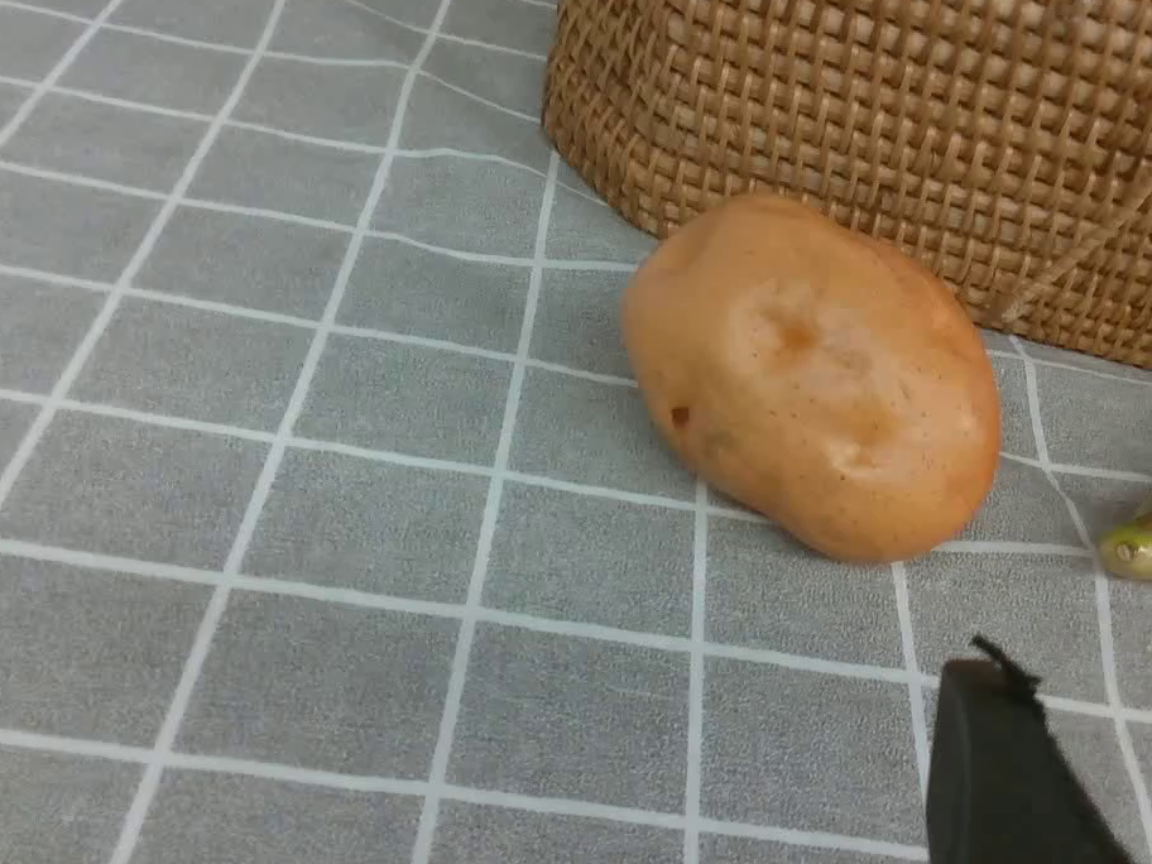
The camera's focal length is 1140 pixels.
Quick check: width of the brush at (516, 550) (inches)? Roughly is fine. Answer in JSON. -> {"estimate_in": null}
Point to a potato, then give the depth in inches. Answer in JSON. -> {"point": [814, 375], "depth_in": 9}
